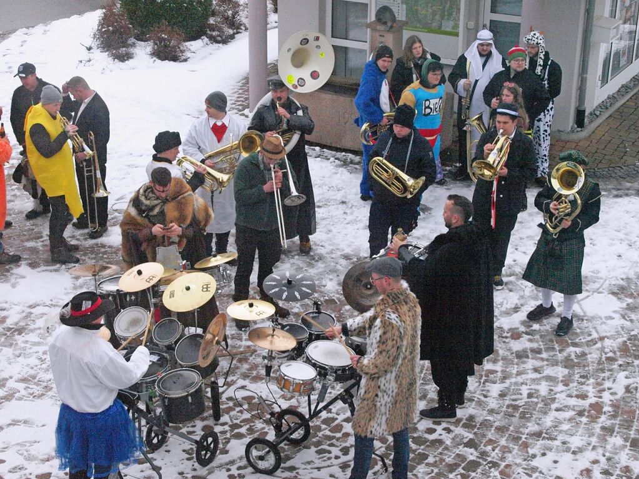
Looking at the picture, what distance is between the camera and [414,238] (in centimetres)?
952

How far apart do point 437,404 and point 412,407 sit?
1238 millimetres

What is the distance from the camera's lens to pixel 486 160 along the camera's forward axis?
789cm

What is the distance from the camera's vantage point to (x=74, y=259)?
9.09 meters

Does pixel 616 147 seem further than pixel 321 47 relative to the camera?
Yes

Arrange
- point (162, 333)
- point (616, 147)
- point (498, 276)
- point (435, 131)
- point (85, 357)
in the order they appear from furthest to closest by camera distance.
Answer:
1. point (616, 147)
2. point (435, 131)
3. point (498, 276)
4. point (162, 333)
5. point (85, 357)

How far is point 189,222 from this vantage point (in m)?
7.23

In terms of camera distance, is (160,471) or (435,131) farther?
(435,131)

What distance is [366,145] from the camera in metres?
10.3

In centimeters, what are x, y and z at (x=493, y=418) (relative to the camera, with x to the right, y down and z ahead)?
(137, 141, 670)

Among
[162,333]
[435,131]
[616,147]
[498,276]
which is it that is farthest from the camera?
[616,147]

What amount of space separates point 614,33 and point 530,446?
304 inches

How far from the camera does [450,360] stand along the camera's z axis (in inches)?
255

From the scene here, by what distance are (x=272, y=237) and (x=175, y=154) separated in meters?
1.16

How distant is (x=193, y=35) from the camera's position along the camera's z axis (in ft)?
54.5

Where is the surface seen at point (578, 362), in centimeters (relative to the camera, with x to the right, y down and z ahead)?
(226, 107, 741)

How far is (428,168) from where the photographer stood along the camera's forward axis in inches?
321

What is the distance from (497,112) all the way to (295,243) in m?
2.82

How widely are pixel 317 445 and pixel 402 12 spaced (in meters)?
8.37

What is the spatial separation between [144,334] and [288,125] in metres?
3.15

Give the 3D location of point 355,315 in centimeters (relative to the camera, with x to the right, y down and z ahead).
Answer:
(34, 72, 808)

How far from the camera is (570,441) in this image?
6.37 m

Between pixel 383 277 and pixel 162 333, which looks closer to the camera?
pixel 383 277
